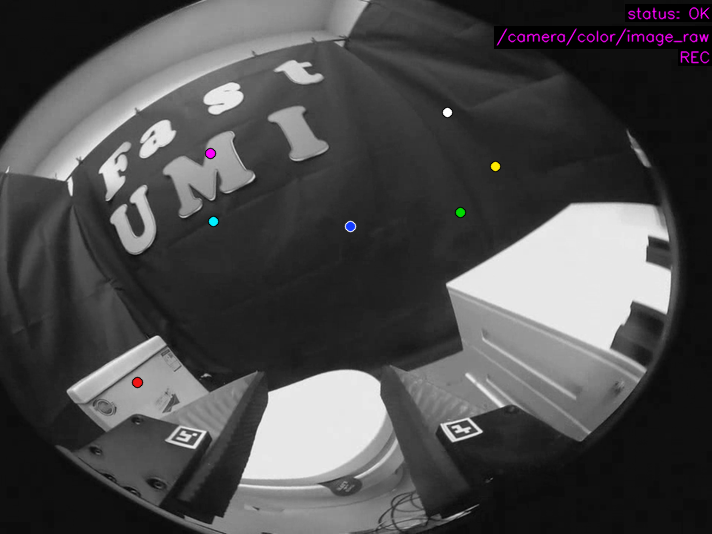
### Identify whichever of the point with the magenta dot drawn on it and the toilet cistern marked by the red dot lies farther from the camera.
point with the magenta dot drawn on it

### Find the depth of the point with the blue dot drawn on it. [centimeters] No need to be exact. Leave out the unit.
97

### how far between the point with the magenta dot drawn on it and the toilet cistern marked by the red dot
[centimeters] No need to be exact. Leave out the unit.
107

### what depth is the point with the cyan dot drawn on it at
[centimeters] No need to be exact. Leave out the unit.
91

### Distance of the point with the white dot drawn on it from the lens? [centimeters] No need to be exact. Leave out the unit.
80

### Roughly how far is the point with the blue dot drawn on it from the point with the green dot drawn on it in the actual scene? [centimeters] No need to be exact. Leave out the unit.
50

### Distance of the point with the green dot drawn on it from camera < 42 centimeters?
no

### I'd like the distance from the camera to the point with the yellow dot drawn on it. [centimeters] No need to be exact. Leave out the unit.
83

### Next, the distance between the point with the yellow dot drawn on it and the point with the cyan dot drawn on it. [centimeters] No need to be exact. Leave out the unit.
125

